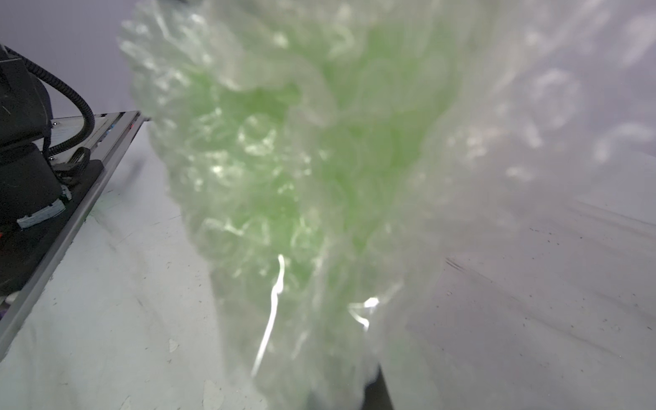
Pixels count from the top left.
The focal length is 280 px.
Depth estimate for point 579,368, please.
1. 9.4 cm
2. 17.2 cm
Answer: 2
What distance separates point 427,359 from the camera?
1. 37.0 cm
2. 18.2 cm
Answer: 2
What's the range from the camera to point 334,389?
1. 32.0 cm
2. 7.1 cm
3. 15.0 cm
4. 3.3 cm
Answer: 2
What's the z-distance of point 110,277 from the camera?
1. 53.9 cm
2. 257.3 cm
3. 24.7 cm
4. 117.8 cm
Answer: 3
Between point 191,293 and point 334,389, what's the distance?
1. 19.3 cm
2. 37.0 cm
Answer: 1
How far away from the viewer does point 122,350 sit?
1. 9.6 cm
2. 19.9 cm
3. 4.7 cm
Answer: 2
